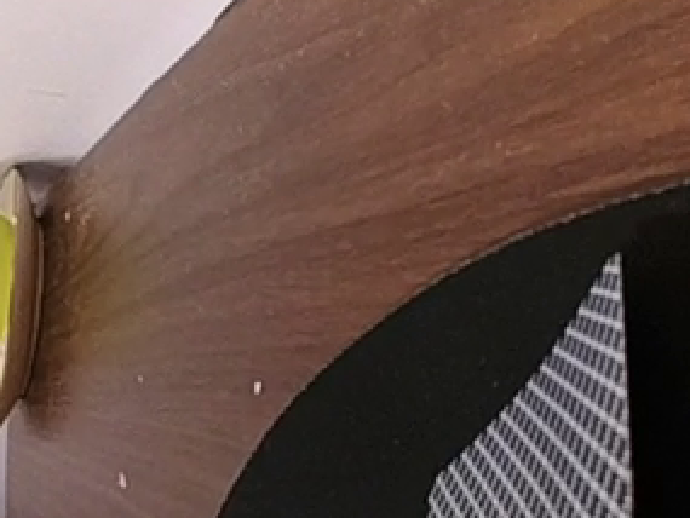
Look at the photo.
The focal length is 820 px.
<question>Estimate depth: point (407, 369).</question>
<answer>around 163mm</answer>
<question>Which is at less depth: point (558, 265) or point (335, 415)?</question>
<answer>point (558, 265)</answer>
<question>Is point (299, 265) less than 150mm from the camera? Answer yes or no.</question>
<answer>no</answer>
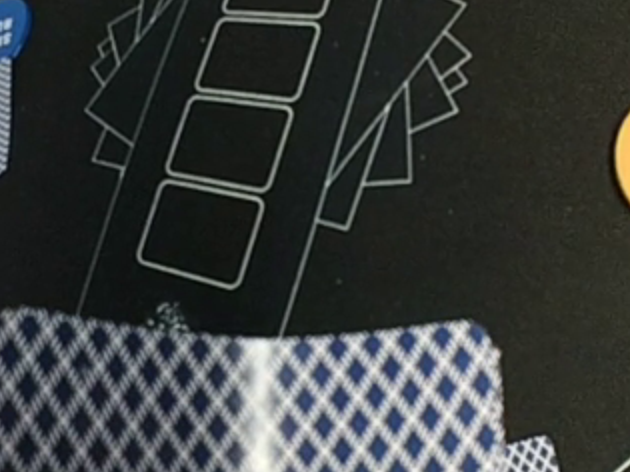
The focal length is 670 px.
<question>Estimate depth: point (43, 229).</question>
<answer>around 269mm</answer>
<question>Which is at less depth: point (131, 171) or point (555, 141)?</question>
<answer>point (555, 141)</answer>
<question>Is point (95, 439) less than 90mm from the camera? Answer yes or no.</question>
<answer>yes</answer>
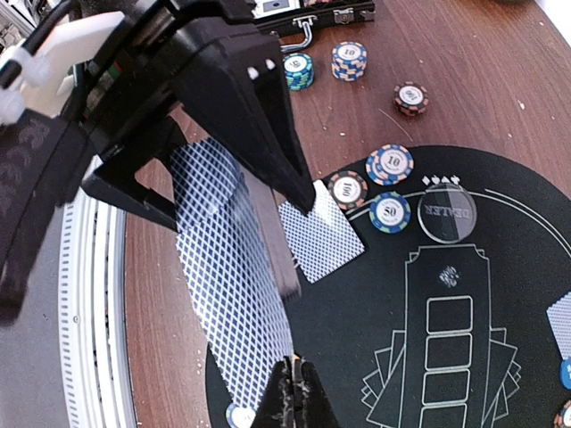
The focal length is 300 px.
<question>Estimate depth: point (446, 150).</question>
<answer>around 290mm</answer>
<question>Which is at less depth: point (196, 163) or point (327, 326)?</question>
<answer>point (196, 163)</answer>
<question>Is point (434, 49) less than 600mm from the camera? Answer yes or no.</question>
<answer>yes</answer>
